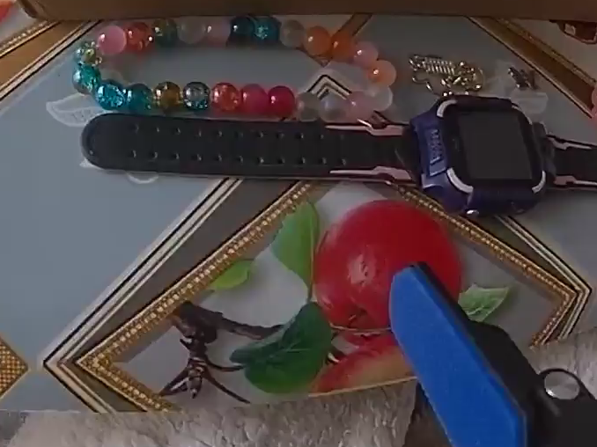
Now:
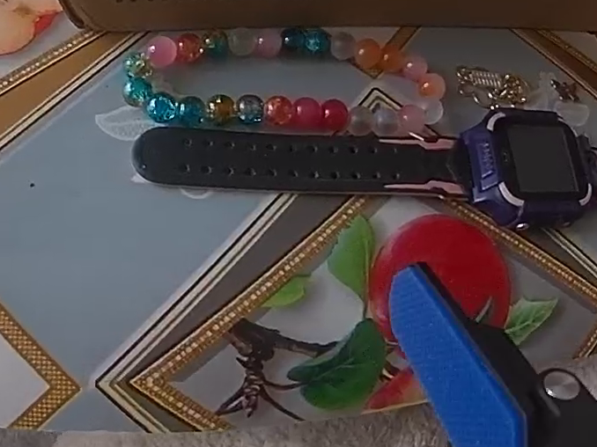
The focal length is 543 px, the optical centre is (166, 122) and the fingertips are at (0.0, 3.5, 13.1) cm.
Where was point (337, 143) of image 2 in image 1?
[283, 129]
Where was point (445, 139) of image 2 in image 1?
[394, 125]
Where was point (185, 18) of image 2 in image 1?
[135, 7]
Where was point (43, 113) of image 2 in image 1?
out of view
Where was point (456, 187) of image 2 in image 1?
[404, 173]
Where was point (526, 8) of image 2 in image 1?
out of view
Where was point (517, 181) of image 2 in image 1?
[467, 168]
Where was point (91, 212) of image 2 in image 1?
[40, 197]
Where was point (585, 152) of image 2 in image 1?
[539, 140]
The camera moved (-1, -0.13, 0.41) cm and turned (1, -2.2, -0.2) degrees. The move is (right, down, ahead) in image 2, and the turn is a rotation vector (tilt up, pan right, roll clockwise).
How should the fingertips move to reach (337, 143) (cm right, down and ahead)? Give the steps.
Match in image 1: (283, 129)
Lens distortion: too large to triangulate
Depth by eye: about 16.9 cm
Right of the camera: about 5.5 cm
Down from the camera: about 0.7 cm
From the fingertips = (right, down, depth) - fingertips = (5.5, 0.7, 16.9) - (0.0, 3.5, 13.1) = (5.5, -2.8, 3.8) cm
Between the fingers? no
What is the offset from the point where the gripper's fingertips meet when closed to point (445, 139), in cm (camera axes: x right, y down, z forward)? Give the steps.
Match in image 1: (394, 125)
Lens distortion: too large to triangulate
Depth by eye: about 16.6 cm
Right of the camera: about 9.4 cm
Down from the camera: about 0.6 cm
From the fingertips = (right, down, depth) - fingertips = (9.4, 0.6, 16.6) - (0.0, 3.5, 13.1) = (9.4, -2.9, 3.5) cm
Between the fingers? no
